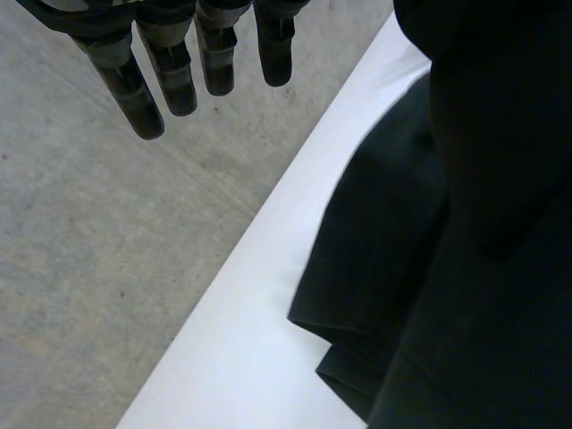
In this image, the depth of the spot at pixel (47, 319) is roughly 17.9 inches.
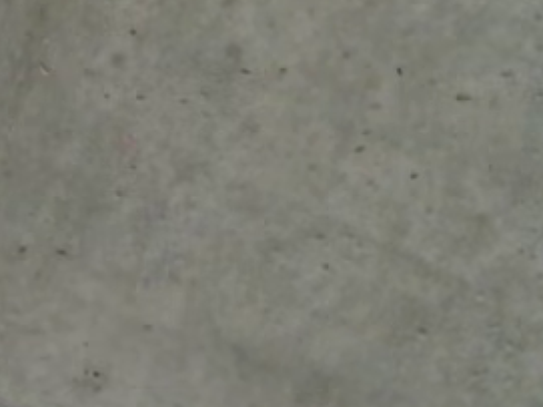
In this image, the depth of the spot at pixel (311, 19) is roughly 27.7 inches.
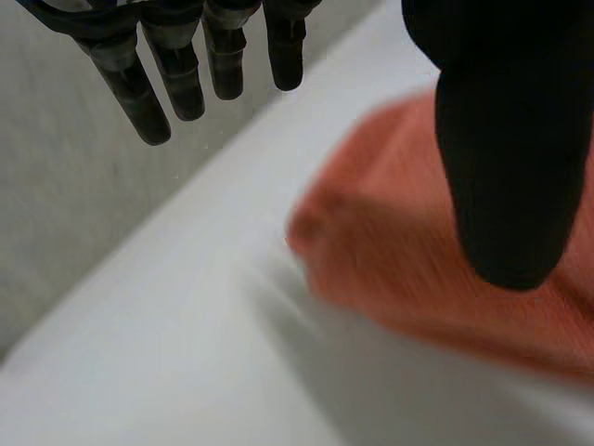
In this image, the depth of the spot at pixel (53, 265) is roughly 23.4 inches.
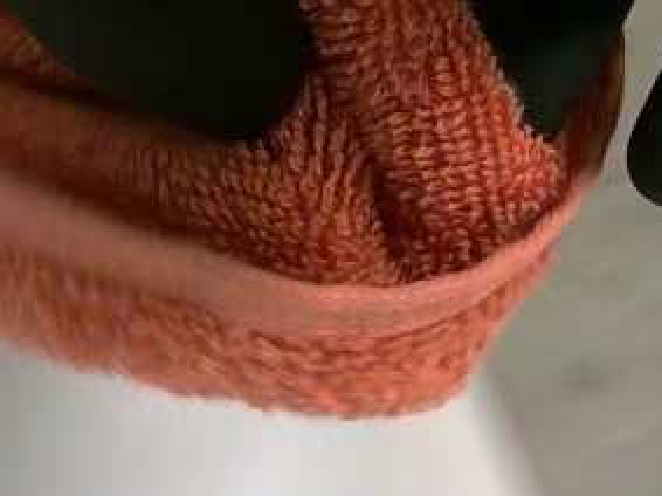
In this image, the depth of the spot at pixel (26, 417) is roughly 10.5 inches.
